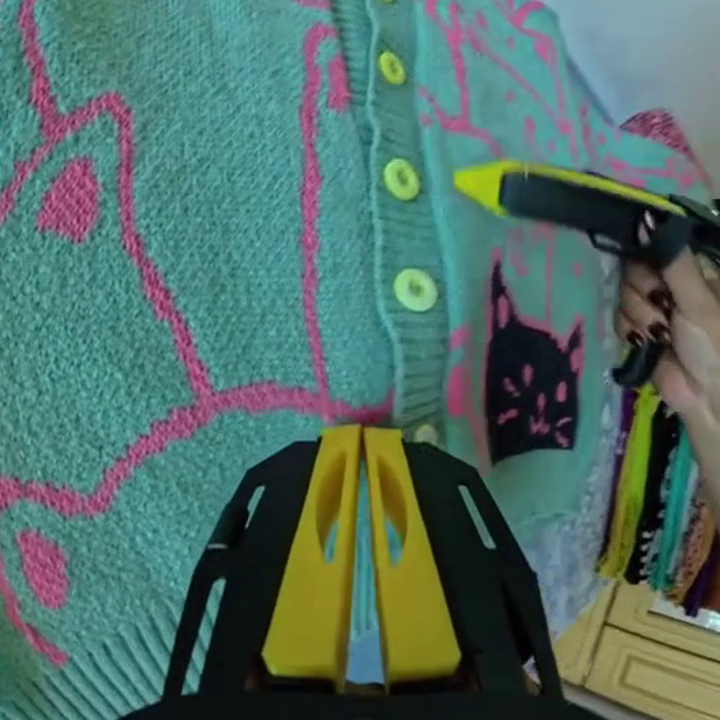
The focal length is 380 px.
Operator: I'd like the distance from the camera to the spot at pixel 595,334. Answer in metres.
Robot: Approximately 0.502 m.
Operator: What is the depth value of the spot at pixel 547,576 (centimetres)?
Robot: Approximately 44.7 cm.
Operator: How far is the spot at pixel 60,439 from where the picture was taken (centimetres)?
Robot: Approximately 13.5 cm.
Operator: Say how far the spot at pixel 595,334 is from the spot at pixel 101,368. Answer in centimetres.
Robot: Approximately 57.9 cm.
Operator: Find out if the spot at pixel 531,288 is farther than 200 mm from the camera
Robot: Yep.
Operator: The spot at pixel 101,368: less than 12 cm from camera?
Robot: Nope.
